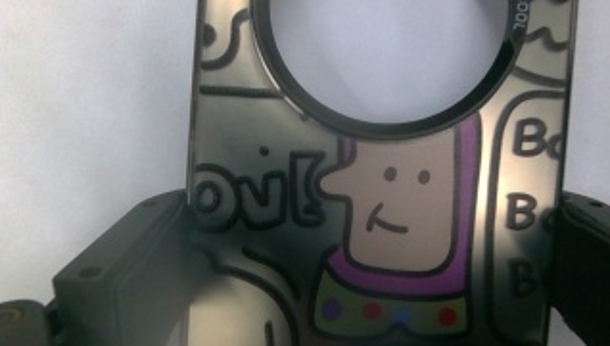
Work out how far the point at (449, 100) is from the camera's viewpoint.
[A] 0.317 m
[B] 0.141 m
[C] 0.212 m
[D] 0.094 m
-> [D] 0.094 m
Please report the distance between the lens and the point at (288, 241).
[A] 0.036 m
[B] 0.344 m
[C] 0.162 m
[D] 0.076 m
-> [D] 0.076 m
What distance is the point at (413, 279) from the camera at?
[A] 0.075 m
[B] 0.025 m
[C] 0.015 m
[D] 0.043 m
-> [A] 0.075 m
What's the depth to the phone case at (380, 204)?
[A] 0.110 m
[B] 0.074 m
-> [B] 0.074 m
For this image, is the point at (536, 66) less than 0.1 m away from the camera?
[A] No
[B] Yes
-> [B] Yes
